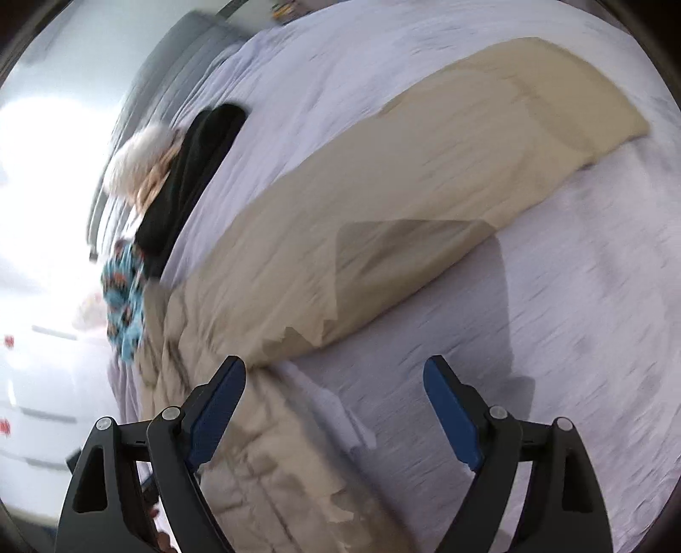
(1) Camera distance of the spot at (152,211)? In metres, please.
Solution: About 0.561 m.
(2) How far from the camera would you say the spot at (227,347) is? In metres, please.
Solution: About 0.227 m.
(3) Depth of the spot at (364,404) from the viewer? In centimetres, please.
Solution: About 15.9 cm.
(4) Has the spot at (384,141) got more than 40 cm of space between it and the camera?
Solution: No.
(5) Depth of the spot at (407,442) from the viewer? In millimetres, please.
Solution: About 136 mm.
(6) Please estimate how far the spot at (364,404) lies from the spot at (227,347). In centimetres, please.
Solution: About 13.8 cm.
